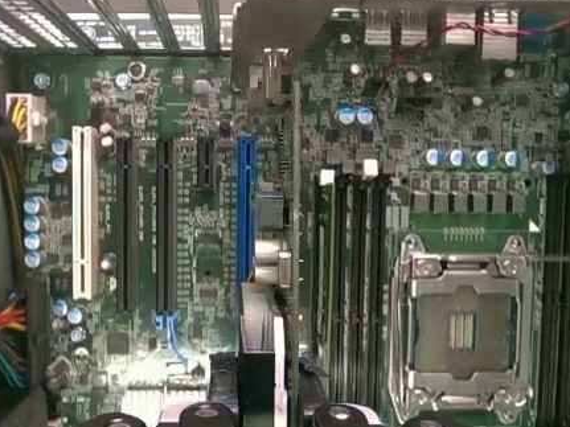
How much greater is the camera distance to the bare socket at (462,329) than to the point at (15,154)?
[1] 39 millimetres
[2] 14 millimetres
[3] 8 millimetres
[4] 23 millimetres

1

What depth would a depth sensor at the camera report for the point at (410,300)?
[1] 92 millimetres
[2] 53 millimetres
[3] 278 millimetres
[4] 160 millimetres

3

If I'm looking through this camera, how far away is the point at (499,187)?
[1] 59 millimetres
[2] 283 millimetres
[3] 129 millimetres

2

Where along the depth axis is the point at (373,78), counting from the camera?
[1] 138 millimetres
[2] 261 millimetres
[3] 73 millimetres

2

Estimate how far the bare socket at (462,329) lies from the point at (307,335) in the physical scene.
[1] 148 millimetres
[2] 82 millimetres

2

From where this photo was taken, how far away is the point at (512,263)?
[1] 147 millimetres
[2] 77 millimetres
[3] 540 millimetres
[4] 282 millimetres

4

